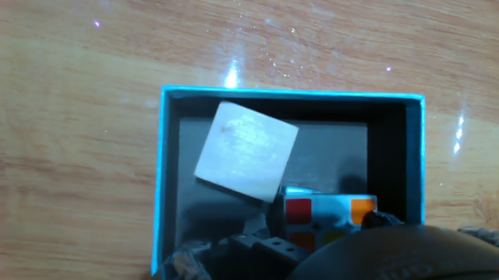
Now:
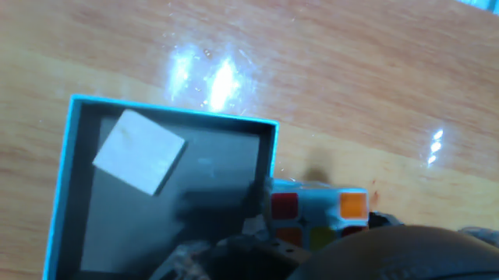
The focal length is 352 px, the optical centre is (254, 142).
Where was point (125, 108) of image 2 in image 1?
[221, 99]
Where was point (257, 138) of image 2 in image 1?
[364, 127]
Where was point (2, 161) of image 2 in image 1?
[63, 186]
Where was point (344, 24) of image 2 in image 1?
out of view
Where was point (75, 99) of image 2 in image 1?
[166, 92]
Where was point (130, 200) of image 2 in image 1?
[221, 218]
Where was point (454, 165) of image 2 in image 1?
out of view
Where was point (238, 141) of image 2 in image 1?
[341, 132]
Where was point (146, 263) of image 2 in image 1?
out of view
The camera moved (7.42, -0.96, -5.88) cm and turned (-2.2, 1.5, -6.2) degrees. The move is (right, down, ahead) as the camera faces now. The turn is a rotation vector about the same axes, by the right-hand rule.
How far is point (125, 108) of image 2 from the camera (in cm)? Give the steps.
Same point in image 1: (221, 99)
Lens distortion: small
Without the rotation = (221, 99) rotated by (2.2, -1.5, 6.2) degrees = (217, 81)
Parallax in x = 217 - 125 = 92 px
Pixels from centre = 217 - 254 = -37 px
Depth = (focal length * move right - pixels from centre * move ahead) / parallax = (352 * 7.42 - (-37) * (-5.88)) / 92 = (2611.84 - 217.56) / 92 = 2394.28 / 92 = 26.0 cm
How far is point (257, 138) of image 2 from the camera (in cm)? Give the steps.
Same point in image 1: (364, 127)
Lens distortion: small
Without the rotation = (364, 127) rotated by (2.2, -1.5, 6.2) degrees = (356, 125)
Parallax in x = 356 - 257 = 99 px
Pixels from centre = 356 - 254 = 102 px
Depth = (focal length * move right - pixels from centre * move ahead) / parallax = (352 * 7.42 - 102 * (-5.88)) / 99 = (2611.84 - (-599.76)) / 99 = 3211.6 / 99 = 32.4 cm
